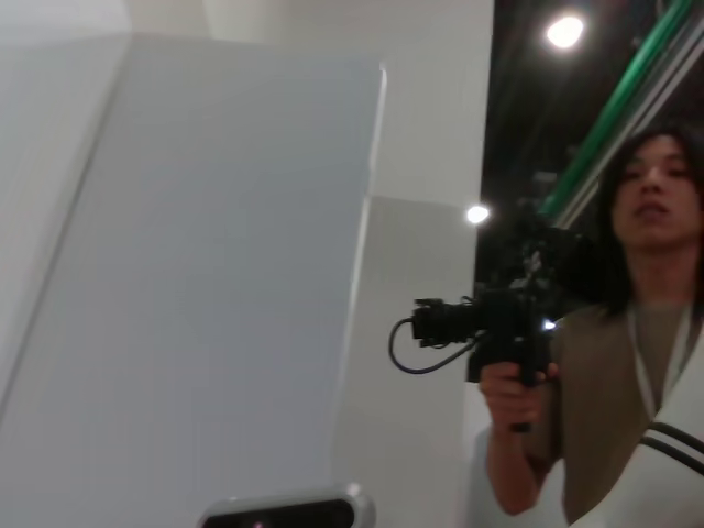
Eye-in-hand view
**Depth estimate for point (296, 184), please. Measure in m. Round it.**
Estimated at 0.91 m.

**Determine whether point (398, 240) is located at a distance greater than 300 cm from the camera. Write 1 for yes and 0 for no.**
0

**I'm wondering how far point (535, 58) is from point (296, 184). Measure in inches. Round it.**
My estimate is 131 in.

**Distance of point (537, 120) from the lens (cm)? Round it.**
I'd say 412 cm.

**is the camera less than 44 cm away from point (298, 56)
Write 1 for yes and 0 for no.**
0

